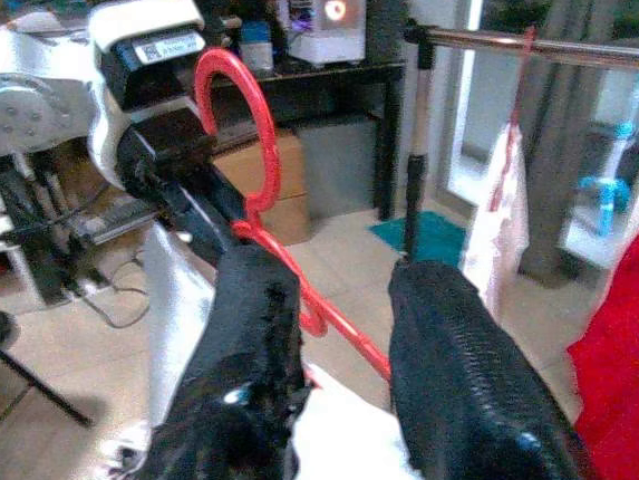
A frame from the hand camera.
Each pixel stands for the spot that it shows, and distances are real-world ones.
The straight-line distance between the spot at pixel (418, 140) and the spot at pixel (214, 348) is 28.0 inches.
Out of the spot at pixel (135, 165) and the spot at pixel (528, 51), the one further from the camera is the spot at pixel (528, 51).
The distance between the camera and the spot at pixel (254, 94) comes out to 6.9 inches.
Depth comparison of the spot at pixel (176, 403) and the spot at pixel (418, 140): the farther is the spot at pixel (418, 140).
